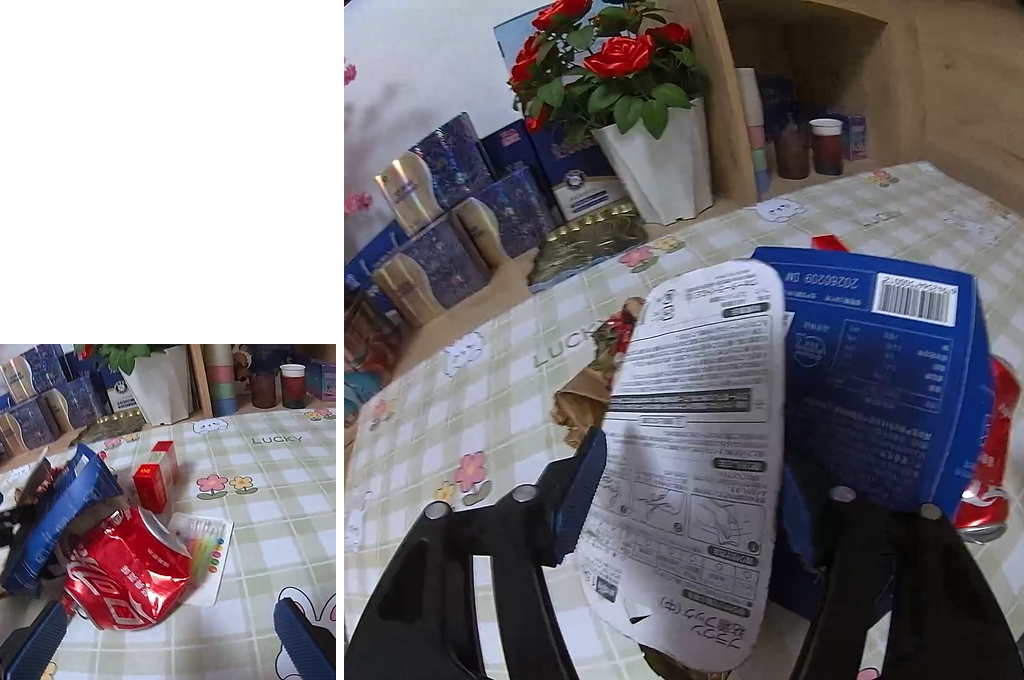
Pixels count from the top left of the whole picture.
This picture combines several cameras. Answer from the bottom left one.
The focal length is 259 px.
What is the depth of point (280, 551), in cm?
23.9
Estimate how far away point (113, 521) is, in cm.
21.8
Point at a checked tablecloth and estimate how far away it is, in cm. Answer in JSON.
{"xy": [317, 513], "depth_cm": 26.3}
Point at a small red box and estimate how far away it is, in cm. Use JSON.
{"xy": [156, 479], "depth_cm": 29.3}
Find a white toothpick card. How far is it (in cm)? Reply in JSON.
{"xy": [208, 555], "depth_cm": 25.6}
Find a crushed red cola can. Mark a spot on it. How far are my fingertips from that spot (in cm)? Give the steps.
Where the fingertips would meet: at (173, 602), depth ≈ 12.9 cm
Crushed red cola can: at (129, 576), depth ≈ 21.1 cm
Ahead = object depth − fingertip depth = 21.1 − 12.9 = 8.2 cm
Right of the fingertips ≈ -3.6 cm
Down from the fingertips ≈ 0.2 cm
Straight-line distance = √(ahead² + right² + down²) = √(8.2² + (-3.6)² + 0.2²) = 9.0 cm
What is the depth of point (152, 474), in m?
0.284
